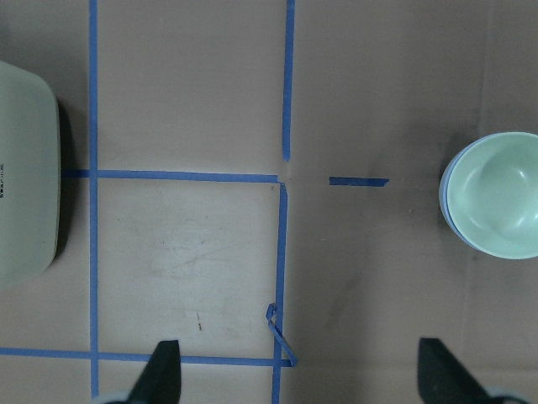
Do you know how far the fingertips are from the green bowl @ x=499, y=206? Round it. It's 0.42m.
